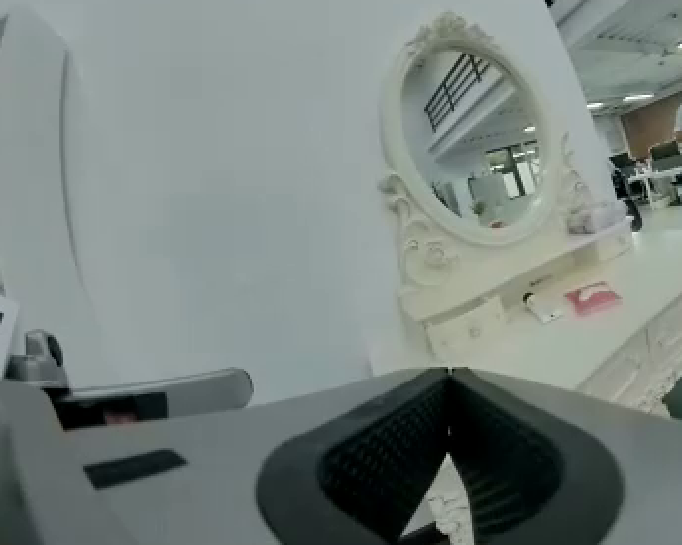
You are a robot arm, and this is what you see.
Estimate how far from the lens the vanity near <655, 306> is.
About 35.5 cm
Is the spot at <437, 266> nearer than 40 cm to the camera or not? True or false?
False
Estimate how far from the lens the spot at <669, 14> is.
About 112.1 cm
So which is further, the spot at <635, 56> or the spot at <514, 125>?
The spot at <635, 56>
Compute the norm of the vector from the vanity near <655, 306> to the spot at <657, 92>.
About 631.1 cm
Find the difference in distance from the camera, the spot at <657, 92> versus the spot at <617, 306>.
About 226.4 cm
